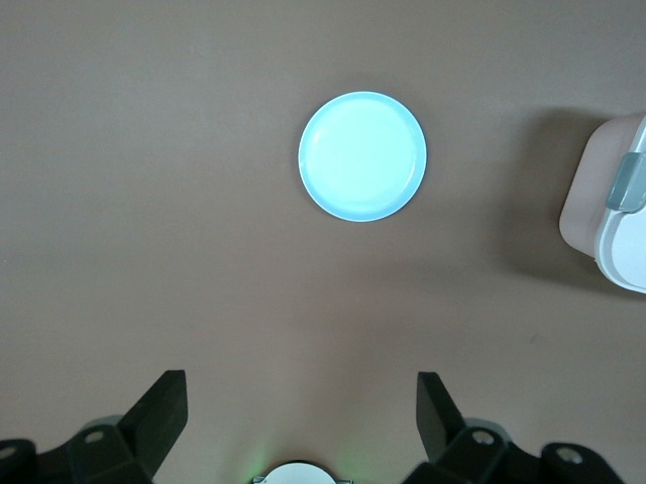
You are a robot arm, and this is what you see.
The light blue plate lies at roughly 57.7 cm from the camera.
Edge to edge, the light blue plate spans 18.5 cm.
